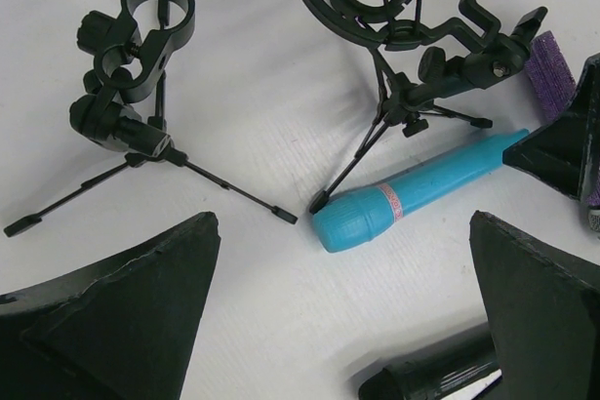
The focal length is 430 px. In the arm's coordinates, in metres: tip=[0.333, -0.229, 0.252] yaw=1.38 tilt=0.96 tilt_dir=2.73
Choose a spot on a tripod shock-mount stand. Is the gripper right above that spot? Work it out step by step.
Tripod shock-mount stand: pixel (105, 119)
Where the gripper would land: (272, 203)
Offset right in the picture ≈ -0.086 m
Offset up in the picture ≈ 0.038 m
Picture right, in the arm's axes = (cos(yaw), sin(yaw)) = (cos(1.38), sin(1.38)) = (0.190, 0.982)
Picture up, in the arm's axes = (-sin(yaw), cos(yaw)) = (-0.982, 0.190)
Move = offset right · picture right + offset up · picture up = -0.086 · (0.190, 0.982) + 0.038 · (-0.982, 0.190) = (-0.054, -0.077) m
New position = tip + move = (0.333, -0.229) + (-0.054, -0.077) = (0.279, -0.306) m
Length of the move = √((-0.054)² + (-0.077)²) = 0.094 m
Lined up (within 0.02 m)? 0.094 ≥ 0.02, so no
